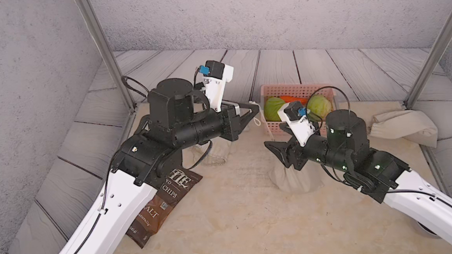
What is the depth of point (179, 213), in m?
0.928
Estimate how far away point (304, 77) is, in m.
1.176
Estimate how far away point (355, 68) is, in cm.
114.4
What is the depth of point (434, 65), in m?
1.092
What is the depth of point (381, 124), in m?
1.068
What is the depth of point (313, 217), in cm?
91.6
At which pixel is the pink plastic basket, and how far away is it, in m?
(319, 99), 1.136 m
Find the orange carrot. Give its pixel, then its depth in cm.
(287, 98), 123.2 cm
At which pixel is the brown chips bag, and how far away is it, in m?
(179, 184), 0.955 m
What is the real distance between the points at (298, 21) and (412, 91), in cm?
58.3
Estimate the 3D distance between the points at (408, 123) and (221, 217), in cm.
73.4
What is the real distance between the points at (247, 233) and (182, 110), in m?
0.549
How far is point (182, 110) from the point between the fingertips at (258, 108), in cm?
19.4
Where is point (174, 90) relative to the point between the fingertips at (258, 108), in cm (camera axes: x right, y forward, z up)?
-13.3, -15.9, 1.9
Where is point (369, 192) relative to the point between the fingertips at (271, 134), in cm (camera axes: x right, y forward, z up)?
15.9, -18.9, -9.4
